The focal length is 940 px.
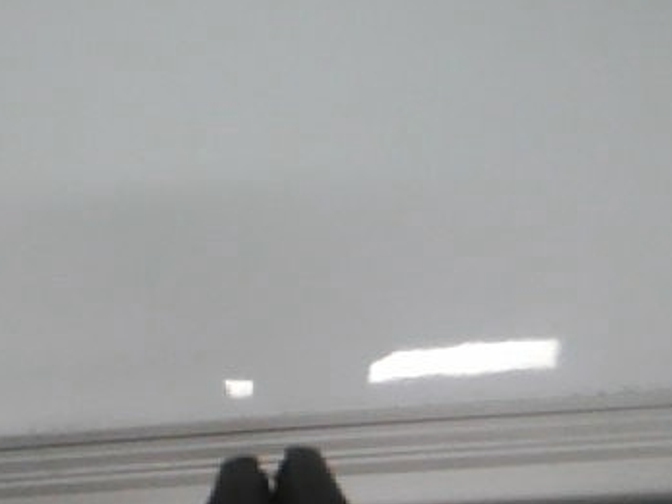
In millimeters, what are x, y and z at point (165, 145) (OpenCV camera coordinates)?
(-35, -22, 194)

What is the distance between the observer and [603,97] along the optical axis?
19.8 centimetres

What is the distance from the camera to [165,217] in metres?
0.193

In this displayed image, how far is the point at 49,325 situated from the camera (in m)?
0.191

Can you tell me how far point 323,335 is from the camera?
0.192m

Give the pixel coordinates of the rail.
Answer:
[269,454]

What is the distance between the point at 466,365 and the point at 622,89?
0.213 ft

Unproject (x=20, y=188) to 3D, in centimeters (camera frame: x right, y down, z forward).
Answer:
(-6.5, -1.3, 19.2)

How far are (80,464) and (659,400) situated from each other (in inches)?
4.52

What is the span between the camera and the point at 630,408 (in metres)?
0.189

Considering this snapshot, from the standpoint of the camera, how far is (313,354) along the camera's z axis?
0.629 feet

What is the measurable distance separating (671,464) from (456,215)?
0.204ft

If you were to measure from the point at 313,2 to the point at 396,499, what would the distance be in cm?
10.1

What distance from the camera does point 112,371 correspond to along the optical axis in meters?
0.190

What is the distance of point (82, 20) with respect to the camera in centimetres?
19.4
